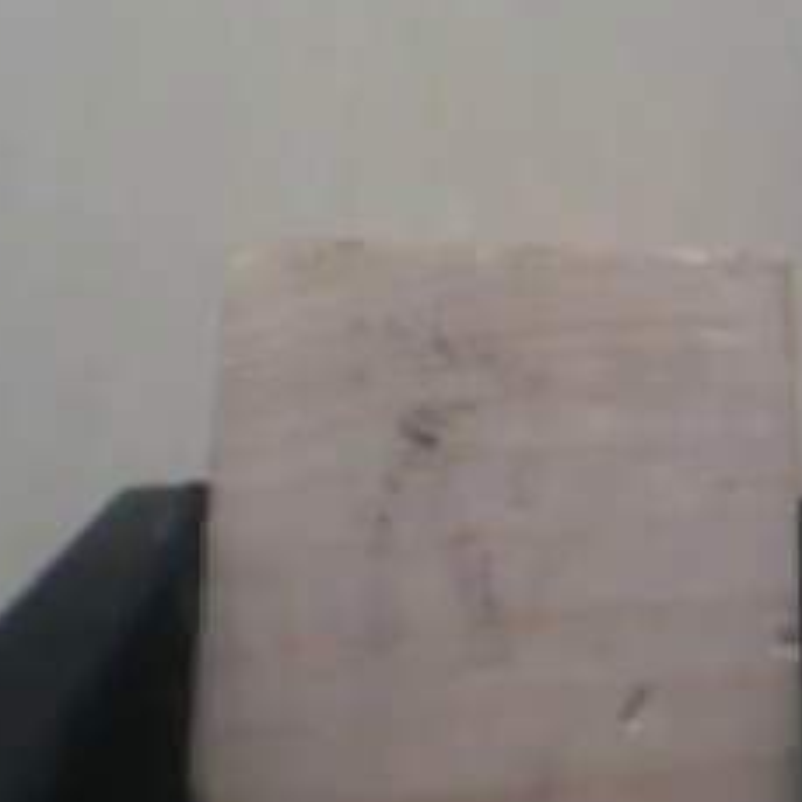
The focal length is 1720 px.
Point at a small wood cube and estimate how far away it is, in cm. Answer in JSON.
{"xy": [499, 583], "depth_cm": 10.1}
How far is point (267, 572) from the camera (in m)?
0.115
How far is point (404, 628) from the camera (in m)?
0.095
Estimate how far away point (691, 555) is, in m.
0.114
